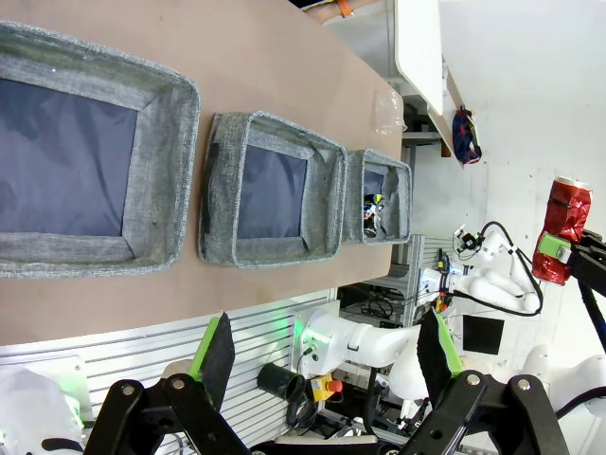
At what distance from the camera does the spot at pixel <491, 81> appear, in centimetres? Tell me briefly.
About 258 cm from the camera.
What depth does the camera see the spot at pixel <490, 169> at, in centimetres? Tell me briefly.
Maybe 313 cm.
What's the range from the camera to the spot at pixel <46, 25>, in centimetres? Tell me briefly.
26 cm, roughly.
